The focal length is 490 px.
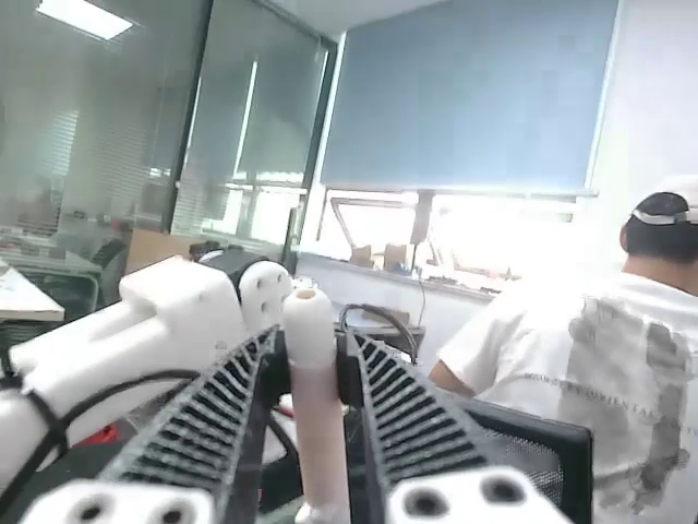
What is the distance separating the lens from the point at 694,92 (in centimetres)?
167.6

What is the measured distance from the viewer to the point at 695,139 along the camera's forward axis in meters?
1.656

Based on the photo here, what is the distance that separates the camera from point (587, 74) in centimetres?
196.1

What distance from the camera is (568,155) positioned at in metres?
1.970

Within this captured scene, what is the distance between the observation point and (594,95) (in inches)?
75.93
